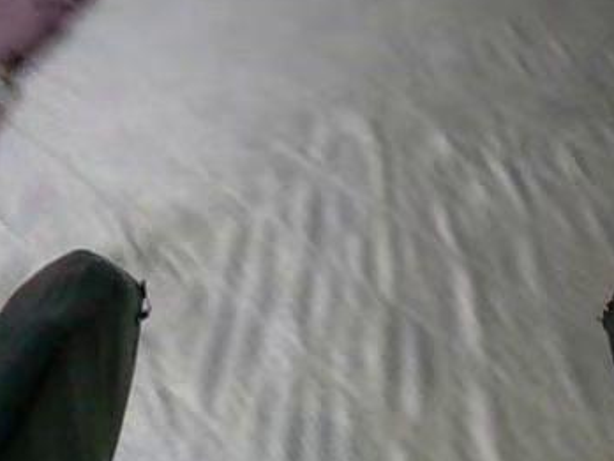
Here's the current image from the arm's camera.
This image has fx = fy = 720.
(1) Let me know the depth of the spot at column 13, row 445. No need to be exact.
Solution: Approximately 6 cm.
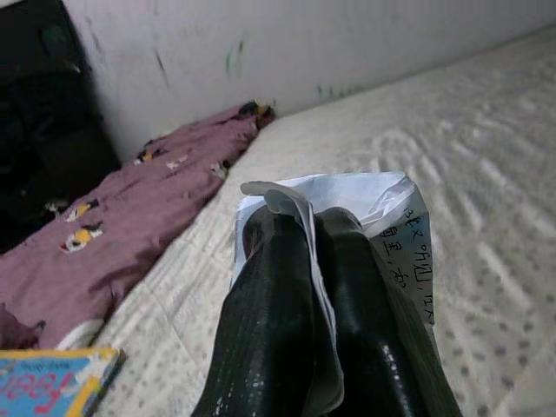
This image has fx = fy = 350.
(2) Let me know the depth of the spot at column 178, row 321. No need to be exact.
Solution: Approximately 43 cm.
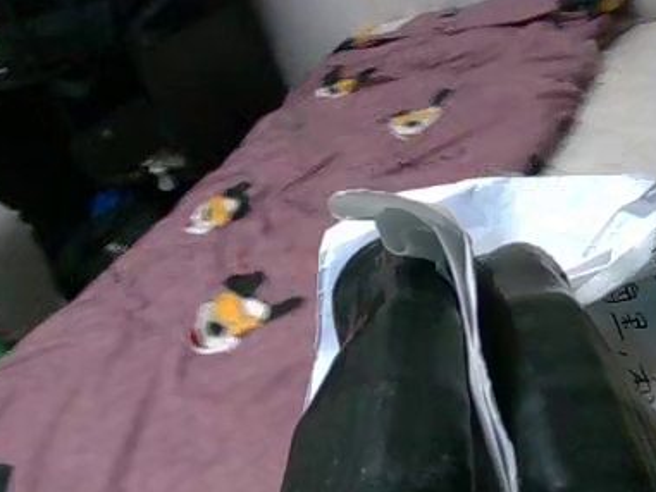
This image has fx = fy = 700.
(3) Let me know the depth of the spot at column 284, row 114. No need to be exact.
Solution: Approximately 131 cm.
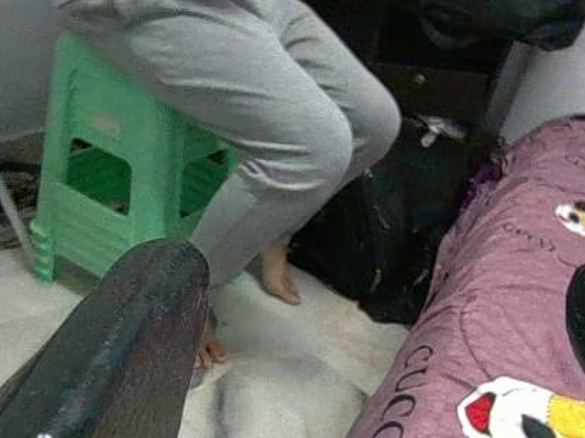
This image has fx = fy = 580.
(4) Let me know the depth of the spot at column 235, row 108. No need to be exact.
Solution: Approximately 84 cm.
